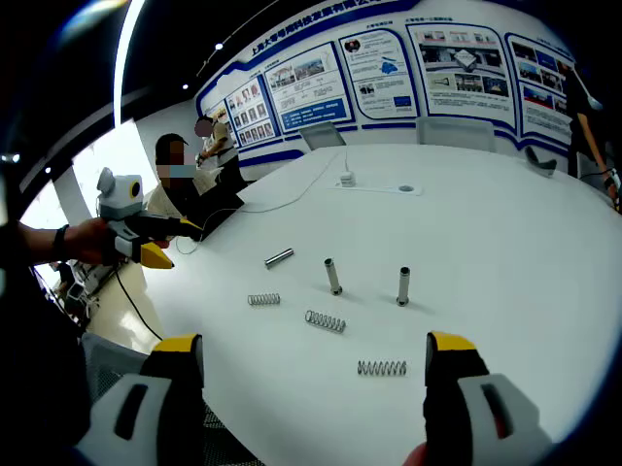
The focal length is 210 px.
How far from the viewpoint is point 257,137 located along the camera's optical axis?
302.9 cm

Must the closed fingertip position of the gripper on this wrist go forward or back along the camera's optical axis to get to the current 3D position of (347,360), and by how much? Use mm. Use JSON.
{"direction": "forward", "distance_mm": 72}

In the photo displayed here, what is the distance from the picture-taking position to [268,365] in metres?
0.211

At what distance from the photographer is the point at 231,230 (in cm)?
54.9

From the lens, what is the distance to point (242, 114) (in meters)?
2.835

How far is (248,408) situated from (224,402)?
0.036m

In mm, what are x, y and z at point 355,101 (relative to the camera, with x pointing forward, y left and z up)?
(1861, -445, 1548)

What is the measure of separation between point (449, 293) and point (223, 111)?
165.78 inches

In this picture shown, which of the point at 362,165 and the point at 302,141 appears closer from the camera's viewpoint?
the point at 362,165

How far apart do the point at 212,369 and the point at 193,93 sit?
5146mm

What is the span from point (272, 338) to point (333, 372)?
95 millimetres

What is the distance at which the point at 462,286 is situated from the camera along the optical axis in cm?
22.3

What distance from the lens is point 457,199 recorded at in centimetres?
39.2

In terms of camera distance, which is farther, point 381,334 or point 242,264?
point 242,264

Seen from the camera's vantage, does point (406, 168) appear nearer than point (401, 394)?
No

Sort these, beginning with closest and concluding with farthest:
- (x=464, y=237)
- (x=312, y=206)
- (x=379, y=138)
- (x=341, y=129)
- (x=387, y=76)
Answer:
(x=464, y=237)
(x=312, y=206)
(x=387, y=76)
(x=379, y=138)
(x=341, y=129)

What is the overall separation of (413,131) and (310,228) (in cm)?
199.2

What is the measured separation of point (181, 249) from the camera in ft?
1.817

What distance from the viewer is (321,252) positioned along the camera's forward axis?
365mm

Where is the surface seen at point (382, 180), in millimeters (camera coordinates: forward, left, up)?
(568, -200, 180)

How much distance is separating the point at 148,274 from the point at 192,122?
4.670 meters

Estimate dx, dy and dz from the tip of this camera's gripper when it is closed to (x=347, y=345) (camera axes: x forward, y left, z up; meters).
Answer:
(0.088, -0.033, -0.059)

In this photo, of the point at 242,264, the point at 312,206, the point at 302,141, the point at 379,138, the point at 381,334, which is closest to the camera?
the point at 381,334

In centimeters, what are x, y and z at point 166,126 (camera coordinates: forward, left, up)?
(294.6, 311.4, 239.6)

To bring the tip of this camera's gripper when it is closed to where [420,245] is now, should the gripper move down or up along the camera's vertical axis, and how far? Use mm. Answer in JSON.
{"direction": "up", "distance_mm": 54}

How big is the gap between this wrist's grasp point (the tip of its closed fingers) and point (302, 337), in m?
0.127

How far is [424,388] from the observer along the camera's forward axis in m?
0.143
